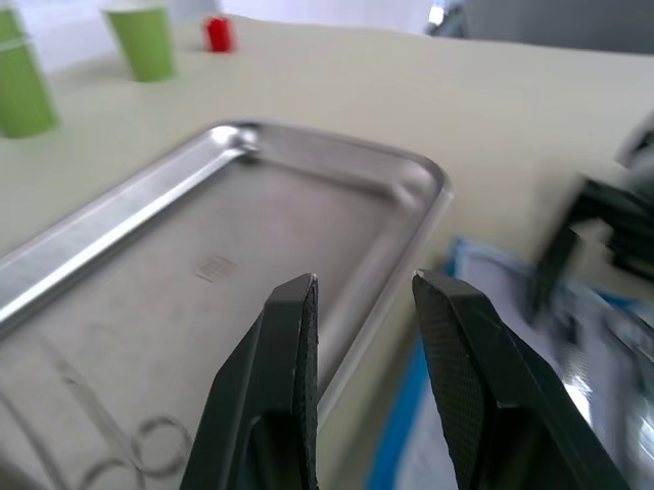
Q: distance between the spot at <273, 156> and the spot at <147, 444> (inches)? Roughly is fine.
10
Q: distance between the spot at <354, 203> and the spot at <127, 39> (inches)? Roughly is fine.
16
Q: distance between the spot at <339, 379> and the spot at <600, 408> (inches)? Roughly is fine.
4
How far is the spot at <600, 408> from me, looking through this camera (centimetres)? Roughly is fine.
17
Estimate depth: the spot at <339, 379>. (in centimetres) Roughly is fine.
19
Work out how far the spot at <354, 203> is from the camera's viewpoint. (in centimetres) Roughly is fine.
30
